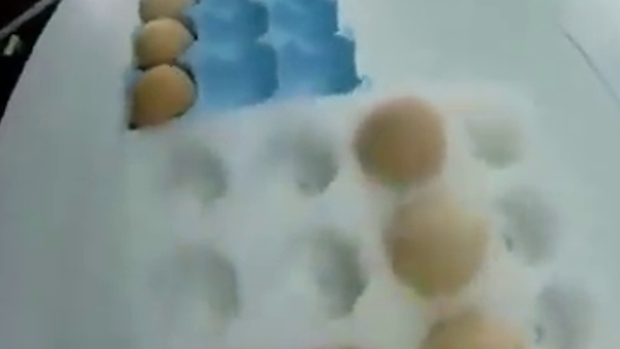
[request] Which is at a greater distance from the camera, the brown egg at pixel (165, 91) or the blue egg tray at pixel (272, 43)?
[reply] the blue egg tray
[request] How wide is the tan egg at pixel (435, 241) from the gripper's point of view?
[reply] ~41 millimeters
